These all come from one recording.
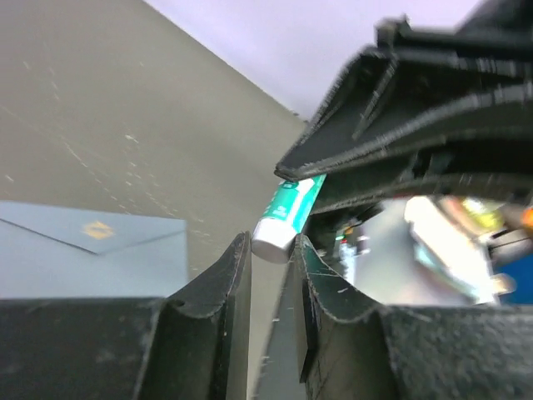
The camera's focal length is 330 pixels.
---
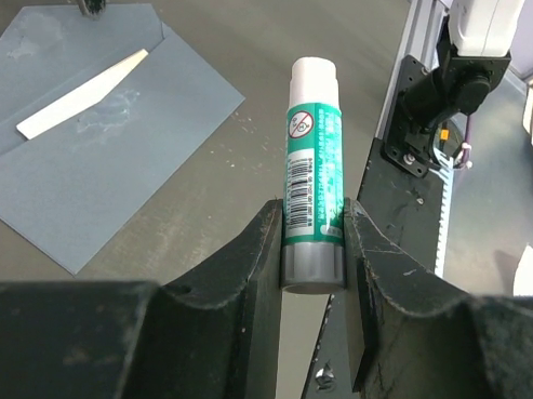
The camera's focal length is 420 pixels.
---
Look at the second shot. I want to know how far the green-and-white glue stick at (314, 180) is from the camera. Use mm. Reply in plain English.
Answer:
About 129 mm.
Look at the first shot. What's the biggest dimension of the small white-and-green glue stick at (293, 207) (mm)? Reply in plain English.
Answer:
Maybe 40 mm.
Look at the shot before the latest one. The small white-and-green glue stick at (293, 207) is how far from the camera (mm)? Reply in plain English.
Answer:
Around 144 mm.
